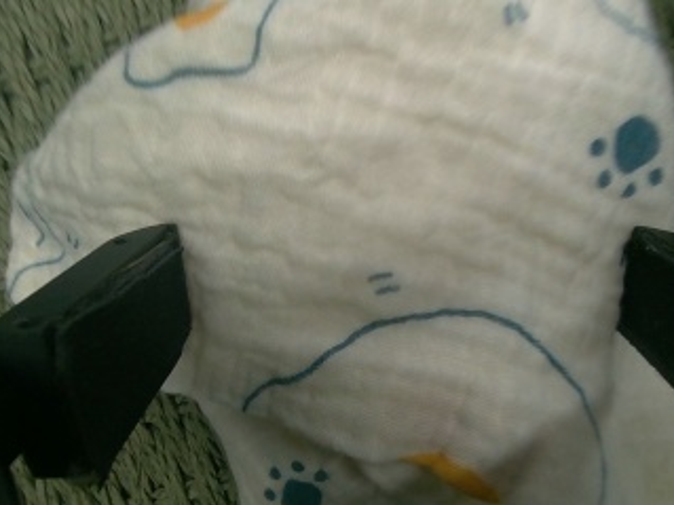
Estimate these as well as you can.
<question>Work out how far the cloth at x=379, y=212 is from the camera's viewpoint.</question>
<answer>Depth: 9.4 centimeters.</answer>
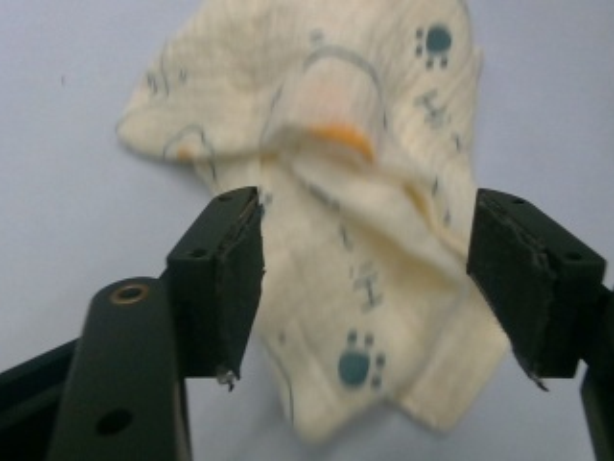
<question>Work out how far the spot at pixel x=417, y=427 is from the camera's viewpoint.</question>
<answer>Depth: 14.7 centimeters.</answer>
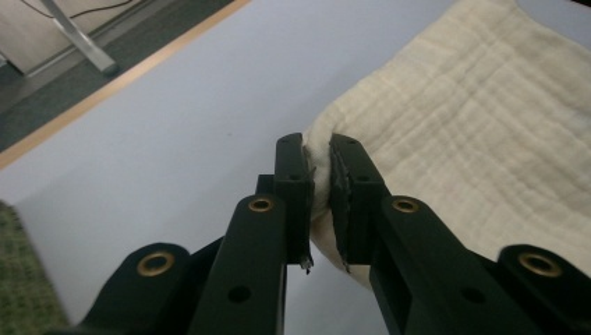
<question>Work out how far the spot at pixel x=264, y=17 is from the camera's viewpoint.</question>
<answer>Depth: 34.5 centimeters.</answer>
